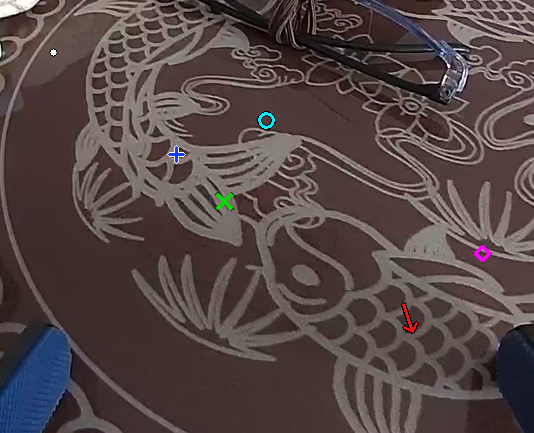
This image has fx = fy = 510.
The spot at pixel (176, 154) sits 15 cm from the camera.
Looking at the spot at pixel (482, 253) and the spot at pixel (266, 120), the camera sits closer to the spot at pixel (482, 253).
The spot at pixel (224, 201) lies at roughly 14 cm from the camera.
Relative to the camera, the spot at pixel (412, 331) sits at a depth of 12 cm.
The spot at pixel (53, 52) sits 18 cm from the camera.
